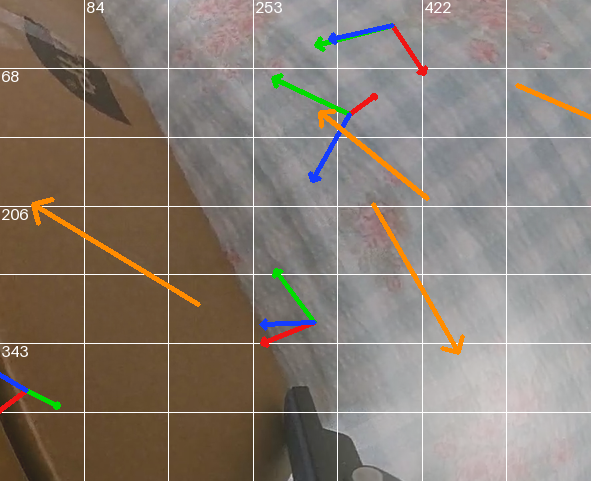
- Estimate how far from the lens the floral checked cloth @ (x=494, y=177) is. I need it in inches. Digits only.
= 11.0
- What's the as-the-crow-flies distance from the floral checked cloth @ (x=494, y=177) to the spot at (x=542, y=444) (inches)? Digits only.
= 8.0
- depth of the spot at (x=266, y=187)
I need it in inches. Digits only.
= 12.8
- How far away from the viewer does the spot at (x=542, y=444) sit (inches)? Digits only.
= 9.7
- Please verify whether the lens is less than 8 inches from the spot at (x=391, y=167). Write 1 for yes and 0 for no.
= 0
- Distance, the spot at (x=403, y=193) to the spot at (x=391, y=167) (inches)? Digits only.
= 0.8
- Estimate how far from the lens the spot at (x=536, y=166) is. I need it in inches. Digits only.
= 10.7
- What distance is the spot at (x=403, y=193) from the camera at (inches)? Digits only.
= 11.7
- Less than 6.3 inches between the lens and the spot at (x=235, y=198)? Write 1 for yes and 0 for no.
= 0
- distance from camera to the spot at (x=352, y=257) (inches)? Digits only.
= 11.9
